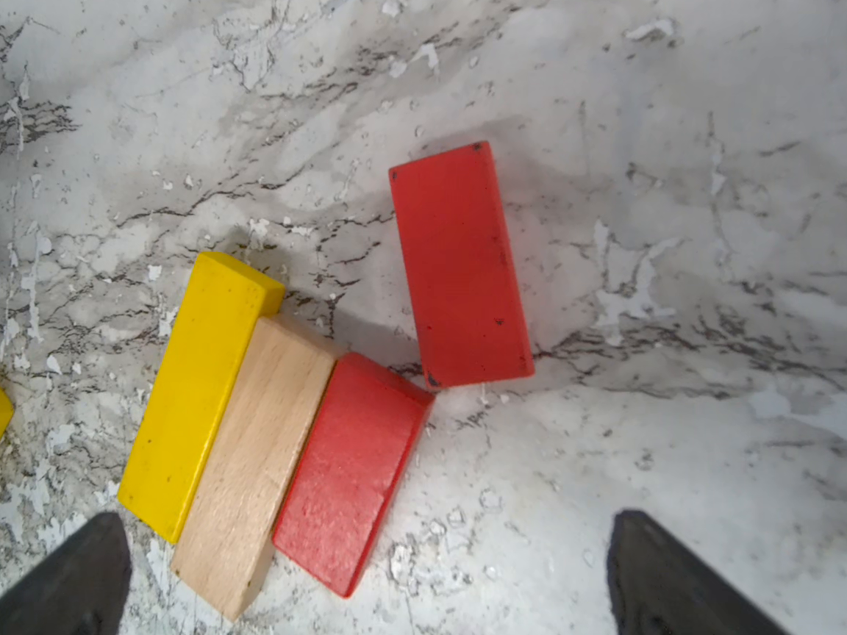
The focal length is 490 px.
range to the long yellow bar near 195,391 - 168 millimeters
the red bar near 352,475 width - 31 millimeters
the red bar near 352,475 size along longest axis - 64 millimeters
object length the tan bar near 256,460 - 93 millimeters
